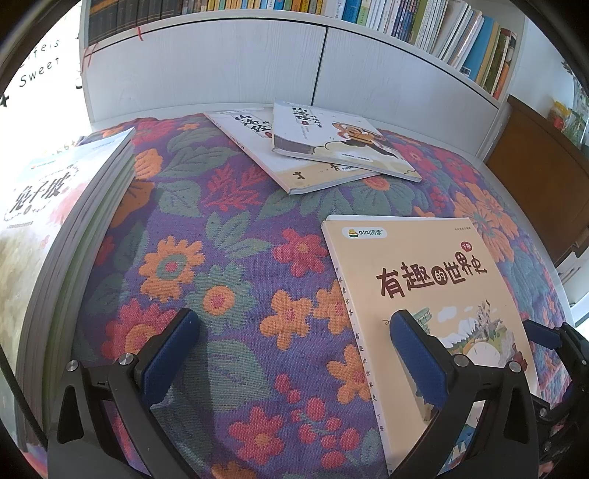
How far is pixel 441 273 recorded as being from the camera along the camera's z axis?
141mm

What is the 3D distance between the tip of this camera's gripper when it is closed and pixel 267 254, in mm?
34

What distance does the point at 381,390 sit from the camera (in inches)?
3.65

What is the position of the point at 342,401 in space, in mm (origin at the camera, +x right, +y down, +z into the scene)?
(25, 77, 91)

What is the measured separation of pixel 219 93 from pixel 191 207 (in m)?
0.32

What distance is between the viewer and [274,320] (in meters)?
0.11

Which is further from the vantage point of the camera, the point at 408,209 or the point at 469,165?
the point at 469,165

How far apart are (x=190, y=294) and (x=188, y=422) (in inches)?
2.75

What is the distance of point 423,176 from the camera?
24.1cm

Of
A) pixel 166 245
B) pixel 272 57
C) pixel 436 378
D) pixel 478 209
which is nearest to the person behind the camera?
pixel 436 378

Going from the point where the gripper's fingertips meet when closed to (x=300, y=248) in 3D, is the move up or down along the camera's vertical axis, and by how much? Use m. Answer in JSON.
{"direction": "up", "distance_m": 0.033}

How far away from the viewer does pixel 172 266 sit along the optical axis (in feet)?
0.40

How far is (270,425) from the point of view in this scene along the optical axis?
0.262ft

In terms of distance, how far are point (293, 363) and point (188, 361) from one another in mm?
53

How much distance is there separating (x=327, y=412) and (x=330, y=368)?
0.02 m

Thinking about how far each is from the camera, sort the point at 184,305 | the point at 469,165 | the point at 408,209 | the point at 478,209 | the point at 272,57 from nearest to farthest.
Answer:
the point at 184,305
the point at 408,209
the point at 478,209
the point at 272,57
the point at 469,165

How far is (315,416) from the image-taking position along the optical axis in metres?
0.09

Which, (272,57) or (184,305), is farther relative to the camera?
(272,57)

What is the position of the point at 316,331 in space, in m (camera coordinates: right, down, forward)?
(0.013, 0.045, 0.114)

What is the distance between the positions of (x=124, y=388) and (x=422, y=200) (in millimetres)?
266

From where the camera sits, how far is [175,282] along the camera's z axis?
0.386ft

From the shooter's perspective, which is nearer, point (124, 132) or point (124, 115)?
point (124, 132)

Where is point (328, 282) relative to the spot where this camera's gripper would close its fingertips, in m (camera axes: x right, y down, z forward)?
(0.022, -0.013, 0.003)

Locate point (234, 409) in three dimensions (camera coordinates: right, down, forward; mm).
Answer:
(-27, 76, 82)

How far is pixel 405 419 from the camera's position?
82mm

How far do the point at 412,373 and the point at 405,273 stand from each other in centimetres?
7.3

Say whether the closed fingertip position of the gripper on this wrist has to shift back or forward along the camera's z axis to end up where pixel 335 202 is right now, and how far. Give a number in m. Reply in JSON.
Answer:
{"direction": "forward", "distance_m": 0.049}
